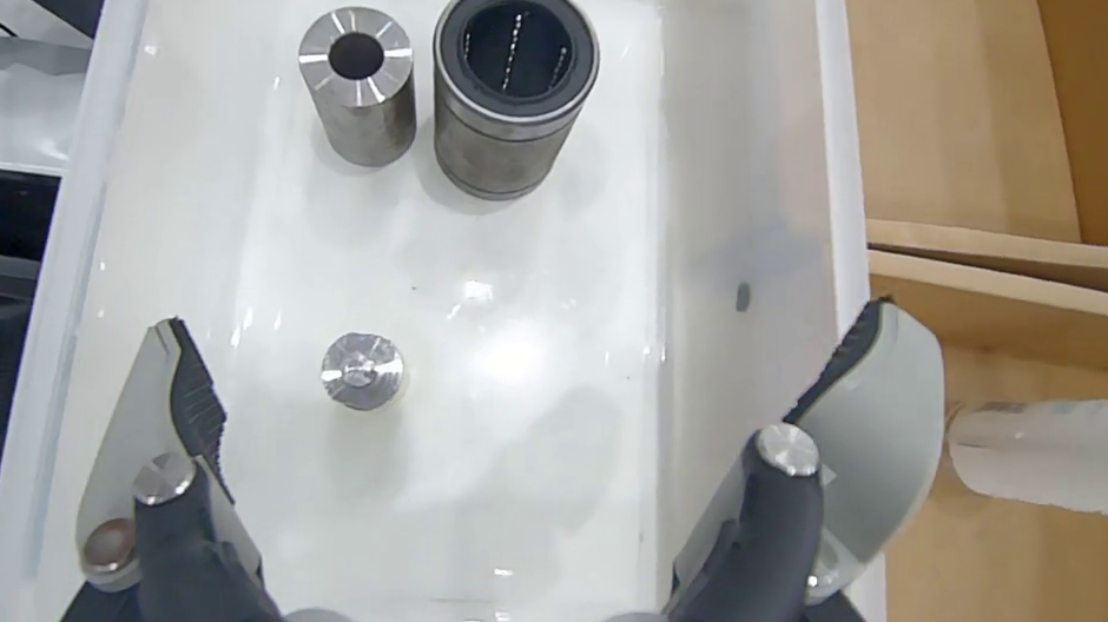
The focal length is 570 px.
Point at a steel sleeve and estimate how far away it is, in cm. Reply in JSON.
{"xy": [355, 83], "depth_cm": 18.8}
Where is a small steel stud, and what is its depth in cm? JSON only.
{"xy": [365, 371], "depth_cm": 17.5}
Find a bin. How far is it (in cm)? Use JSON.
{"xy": [805, 40], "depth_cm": 16.0}
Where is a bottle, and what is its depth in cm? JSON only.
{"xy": [1099, 469], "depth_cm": 16.9}
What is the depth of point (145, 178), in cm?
15.2
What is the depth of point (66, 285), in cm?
12.2
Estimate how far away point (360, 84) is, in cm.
18.8
